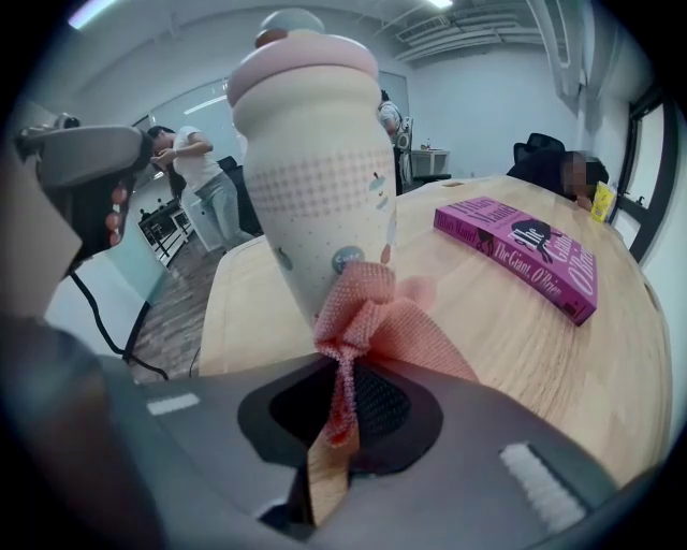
Prompt: Give the 3D distance separating the spot at pixel [462, 164] and the drink container @ [317, 172].
Response: 147.0 in

Prompt: The spot at pixel [462, 164] and the spot at pixel [304, 254]: which of them is farther from the lens?
Response: the spot at pixel [462, 164]

Prompt: What's nearer the camera in this picture, the drink container @ [317, 172] or the spot at pixel [284, 288]?
Response: the drink container @ [317, 172]

